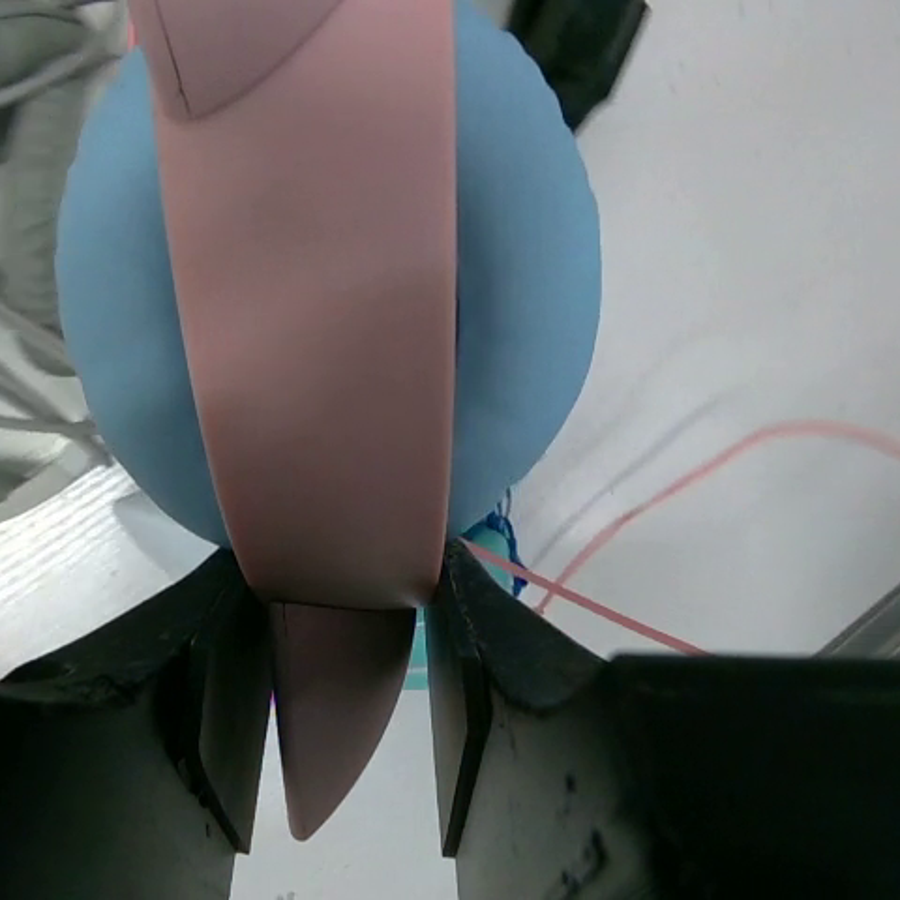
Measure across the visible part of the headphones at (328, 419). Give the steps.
True span ≈ 6.8 cm
Opposite edges: (96, 419), (565, 419)
Apparent span = 565 - 96 = 469 px
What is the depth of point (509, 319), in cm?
9.7
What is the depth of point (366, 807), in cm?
36.5
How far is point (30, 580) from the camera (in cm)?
31.8
